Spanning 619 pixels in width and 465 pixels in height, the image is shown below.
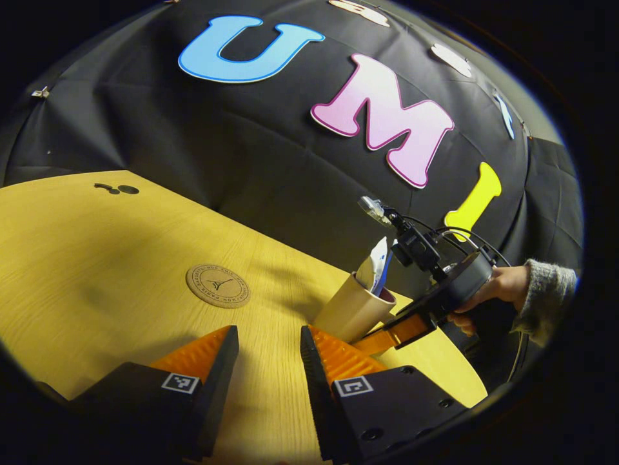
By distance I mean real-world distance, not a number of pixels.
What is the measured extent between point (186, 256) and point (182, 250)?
1.6 cm

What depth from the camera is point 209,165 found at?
433mm

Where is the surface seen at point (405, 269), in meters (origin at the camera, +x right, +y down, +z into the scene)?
(0.336, 0.139, 0.646)

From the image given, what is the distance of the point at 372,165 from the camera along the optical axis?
1.507 feet

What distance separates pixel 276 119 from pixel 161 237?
0.356 metres

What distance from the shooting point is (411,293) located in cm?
71.7

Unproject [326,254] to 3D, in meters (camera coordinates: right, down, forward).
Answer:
(0.051, 0.073, 0.596)

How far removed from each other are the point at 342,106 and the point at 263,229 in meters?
0.411

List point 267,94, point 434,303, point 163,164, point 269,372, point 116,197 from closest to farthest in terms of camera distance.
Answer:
1. point 269,372
2. point 434,303
3. point 116,197
4. point 267,94
5. point 163,164

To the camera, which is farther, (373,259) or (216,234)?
(216,234)

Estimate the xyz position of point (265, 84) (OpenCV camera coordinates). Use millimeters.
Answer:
(-76, -372, 339)

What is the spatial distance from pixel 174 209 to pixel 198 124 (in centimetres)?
23.6

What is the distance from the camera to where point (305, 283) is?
16.09 inches

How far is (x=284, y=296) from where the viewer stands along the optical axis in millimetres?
321

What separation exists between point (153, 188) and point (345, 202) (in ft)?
1.619

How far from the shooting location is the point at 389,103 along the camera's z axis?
39.0 centimetres

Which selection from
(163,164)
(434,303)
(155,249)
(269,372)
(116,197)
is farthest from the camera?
(163,164)

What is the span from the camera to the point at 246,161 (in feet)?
1.435

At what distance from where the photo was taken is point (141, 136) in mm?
346

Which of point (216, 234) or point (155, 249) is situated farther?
point (216, 234)

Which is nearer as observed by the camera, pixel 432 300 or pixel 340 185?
pixel 432 300

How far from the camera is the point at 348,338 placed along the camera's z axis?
24.1 cm

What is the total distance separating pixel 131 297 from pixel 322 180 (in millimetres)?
448
